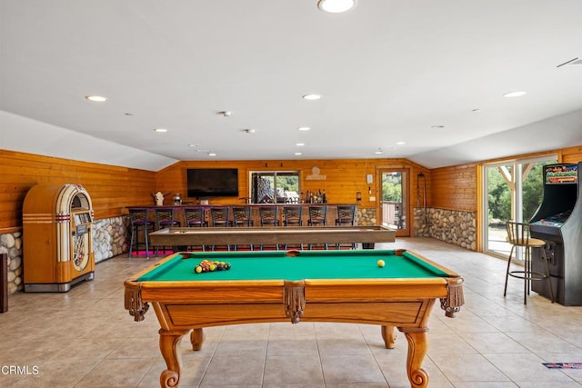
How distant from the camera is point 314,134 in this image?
592 cm

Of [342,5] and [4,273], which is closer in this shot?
[342,5]

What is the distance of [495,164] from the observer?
287 inches

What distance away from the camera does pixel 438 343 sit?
10.8 ft

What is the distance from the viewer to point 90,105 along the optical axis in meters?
3.81

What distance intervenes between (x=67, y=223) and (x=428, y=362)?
508 cm

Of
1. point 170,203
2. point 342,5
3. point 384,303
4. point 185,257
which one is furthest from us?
point 170,203

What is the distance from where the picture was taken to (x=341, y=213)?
7586 millimetres

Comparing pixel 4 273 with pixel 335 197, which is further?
pixel 335 197

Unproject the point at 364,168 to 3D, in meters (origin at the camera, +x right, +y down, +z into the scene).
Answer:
(2.24, -0.78, 10.56)

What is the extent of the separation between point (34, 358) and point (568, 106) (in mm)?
6143

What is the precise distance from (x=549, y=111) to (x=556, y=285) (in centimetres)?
218

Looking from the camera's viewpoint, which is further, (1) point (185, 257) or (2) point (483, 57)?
(1) point (185, 257)

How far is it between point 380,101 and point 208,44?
212 cm

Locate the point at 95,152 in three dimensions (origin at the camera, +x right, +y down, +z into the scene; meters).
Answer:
(-3.75, -0.80, 6.61)

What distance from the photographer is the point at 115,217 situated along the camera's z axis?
789 centimetres

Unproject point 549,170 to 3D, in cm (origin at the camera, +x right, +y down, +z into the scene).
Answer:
(350, -32, 468)

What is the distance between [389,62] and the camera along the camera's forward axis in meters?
2.58

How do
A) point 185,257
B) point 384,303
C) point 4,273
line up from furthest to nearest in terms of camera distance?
point 4,273 → point 185,257 → point 384,303

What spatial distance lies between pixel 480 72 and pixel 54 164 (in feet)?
21.1

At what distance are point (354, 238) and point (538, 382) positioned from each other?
2.90 m

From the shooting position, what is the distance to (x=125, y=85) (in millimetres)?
3115

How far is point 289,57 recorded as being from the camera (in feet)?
8.17
